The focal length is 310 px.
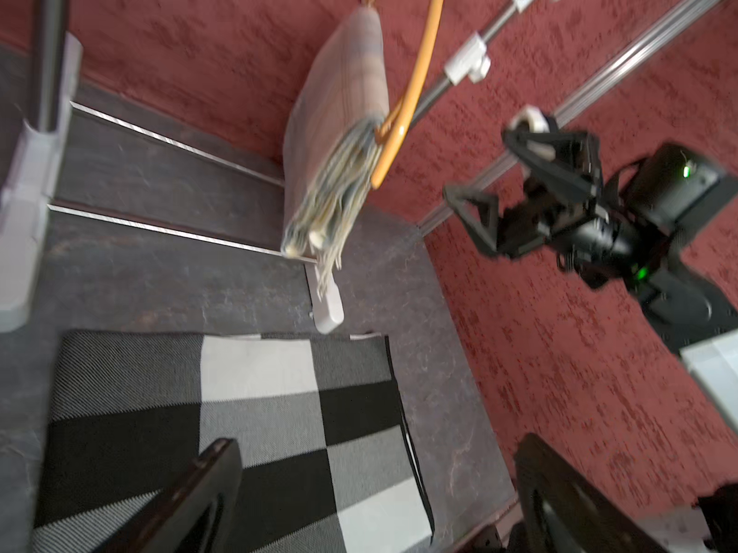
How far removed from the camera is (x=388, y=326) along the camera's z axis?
0.670 m

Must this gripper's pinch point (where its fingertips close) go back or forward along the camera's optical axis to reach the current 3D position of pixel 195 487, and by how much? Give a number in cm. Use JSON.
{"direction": "back", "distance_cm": 2.0}

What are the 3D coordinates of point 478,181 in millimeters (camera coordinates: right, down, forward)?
(330, -268, 927)

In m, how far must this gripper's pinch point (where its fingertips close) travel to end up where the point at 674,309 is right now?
0.318

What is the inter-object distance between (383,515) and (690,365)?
41.1cm

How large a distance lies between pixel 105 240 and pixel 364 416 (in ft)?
1.387

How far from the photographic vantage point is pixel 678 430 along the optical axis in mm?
578

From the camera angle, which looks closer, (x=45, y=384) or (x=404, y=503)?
(x=45, y=384)

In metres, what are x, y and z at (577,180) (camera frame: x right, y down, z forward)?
(0.157, -0.068, 0.229)

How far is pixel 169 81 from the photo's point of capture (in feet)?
1.698

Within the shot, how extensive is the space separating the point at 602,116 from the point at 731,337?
26.75 inches

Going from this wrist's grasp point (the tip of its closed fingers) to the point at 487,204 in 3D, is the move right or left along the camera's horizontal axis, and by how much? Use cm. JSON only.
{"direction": "right", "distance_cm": 12.4}

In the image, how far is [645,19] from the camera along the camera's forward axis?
0.636 metres

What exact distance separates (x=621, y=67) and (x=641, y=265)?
0.673m

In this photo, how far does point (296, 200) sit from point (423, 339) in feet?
1.530

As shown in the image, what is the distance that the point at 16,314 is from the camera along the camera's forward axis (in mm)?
283

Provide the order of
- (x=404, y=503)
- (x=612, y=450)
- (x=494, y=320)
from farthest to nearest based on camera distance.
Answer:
(x=494, y=320) → (x=612, y=450) → (x=404, y=503)

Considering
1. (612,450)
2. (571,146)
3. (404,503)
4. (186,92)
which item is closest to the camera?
(571,146)

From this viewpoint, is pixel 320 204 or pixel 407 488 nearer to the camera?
pixel 320 204

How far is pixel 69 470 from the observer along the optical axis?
0.276m

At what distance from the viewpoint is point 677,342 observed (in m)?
0.274

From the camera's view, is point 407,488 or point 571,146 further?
point 407,488

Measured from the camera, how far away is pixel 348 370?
1.743 ft

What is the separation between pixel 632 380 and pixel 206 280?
0.826 m

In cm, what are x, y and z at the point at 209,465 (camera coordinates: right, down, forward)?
(-4.1, 4.6, 8.2)

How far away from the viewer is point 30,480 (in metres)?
0.263

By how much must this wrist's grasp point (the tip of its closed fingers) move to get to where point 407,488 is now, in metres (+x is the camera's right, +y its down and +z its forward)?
(0.059, 0.270, 0.406)
